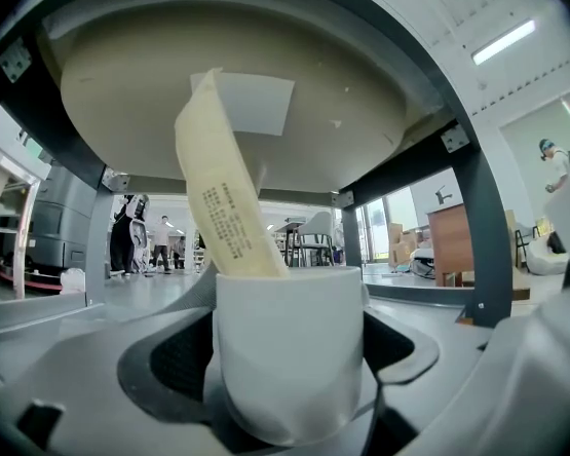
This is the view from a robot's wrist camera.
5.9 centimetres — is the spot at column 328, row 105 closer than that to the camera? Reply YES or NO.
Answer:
NO
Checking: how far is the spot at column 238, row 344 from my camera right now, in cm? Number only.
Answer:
7.0
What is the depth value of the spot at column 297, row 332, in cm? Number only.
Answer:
6.5
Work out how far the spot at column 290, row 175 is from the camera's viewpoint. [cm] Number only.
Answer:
23.0
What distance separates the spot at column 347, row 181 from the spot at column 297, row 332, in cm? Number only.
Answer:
27.7
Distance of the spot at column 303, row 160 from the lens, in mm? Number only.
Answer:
200
